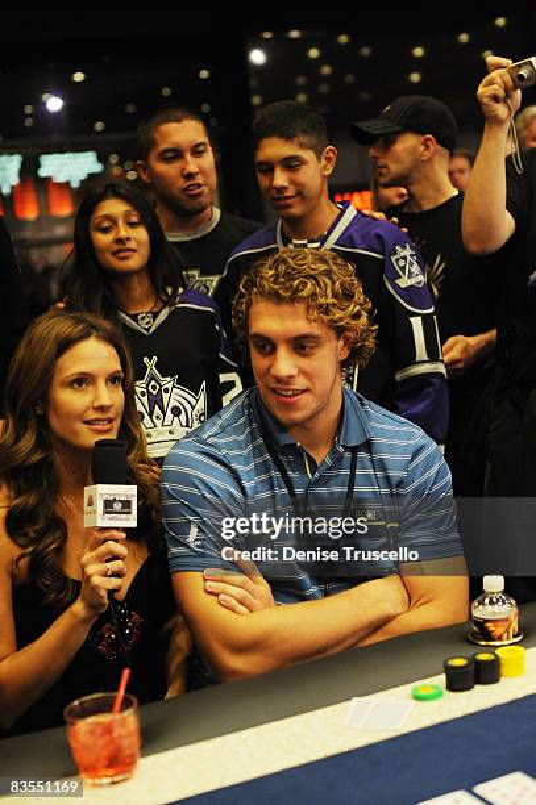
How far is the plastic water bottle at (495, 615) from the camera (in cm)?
181.2
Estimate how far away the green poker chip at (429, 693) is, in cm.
161.3
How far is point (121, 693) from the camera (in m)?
1.505
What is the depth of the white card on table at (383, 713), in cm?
156.3
